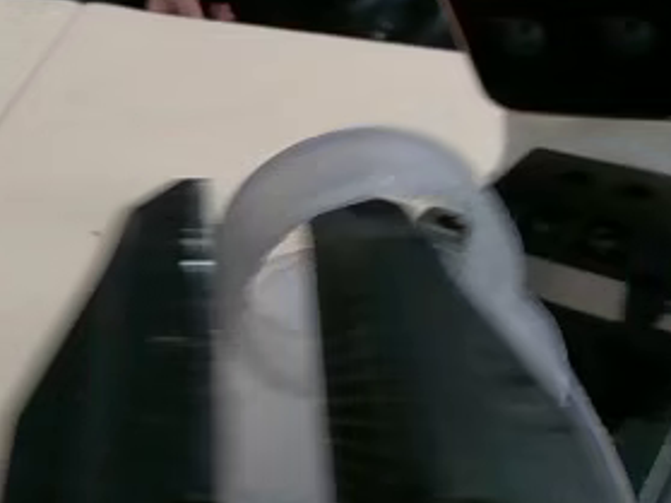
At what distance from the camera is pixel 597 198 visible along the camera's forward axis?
0.578ft

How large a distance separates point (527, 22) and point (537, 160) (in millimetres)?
29

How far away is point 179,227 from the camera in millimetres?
84

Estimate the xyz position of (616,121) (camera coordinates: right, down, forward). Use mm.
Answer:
(52, -25, 187)

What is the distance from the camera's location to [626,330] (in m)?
0.168

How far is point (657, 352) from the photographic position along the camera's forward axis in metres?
0.168

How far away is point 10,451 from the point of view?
0.067 m

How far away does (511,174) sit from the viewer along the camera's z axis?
0.604 feet

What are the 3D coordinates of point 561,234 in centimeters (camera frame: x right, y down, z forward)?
(3.8, -0.3, 17.2)

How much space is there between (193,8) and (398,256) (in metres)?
0.907

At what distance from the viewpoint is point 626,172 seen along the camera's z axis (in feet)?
0.598

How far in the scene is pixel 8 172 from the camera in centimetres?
48.4

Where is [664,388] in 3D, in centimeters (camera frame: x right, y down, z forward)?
(5.2, 2.1, 16.5)

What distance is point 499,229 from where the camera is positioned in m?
0.107
